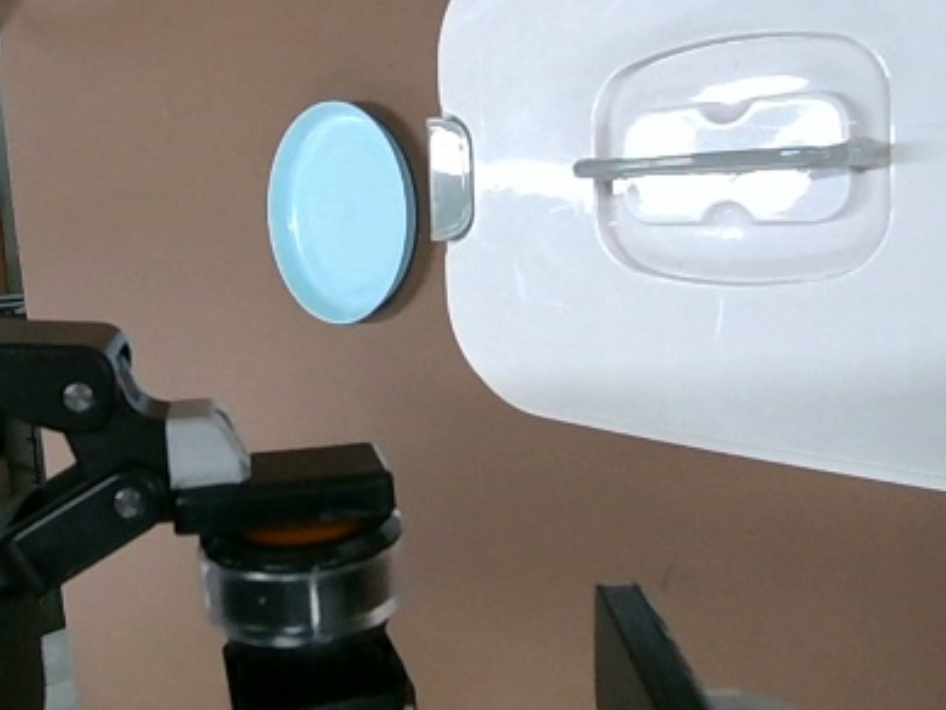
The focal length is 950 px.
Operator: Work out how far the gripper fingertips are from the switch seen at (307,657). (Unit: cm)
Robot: 4.0 cm.
